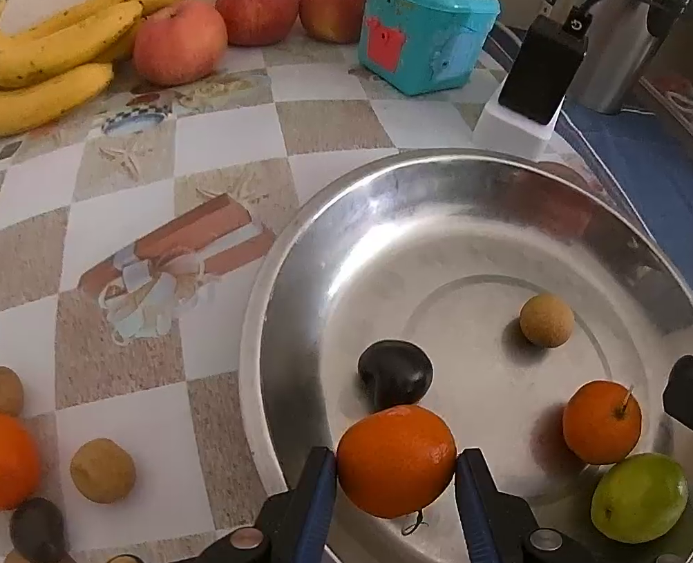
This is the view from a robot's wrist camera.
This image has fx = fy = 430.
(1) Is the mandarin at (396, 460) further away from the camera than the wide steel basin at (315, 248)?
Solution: no
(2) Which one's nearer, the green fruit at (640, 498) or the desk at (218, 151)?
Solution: the green fruit
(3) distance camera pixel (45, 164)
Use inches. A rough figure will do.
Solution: 9 in
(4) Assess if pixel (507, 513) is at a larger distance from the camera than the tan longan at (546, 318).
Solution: no
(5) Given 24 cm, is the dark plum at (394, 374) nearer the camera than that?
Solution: yes
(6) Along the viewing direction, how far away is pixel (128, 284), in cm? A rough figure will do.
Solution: 19 cm
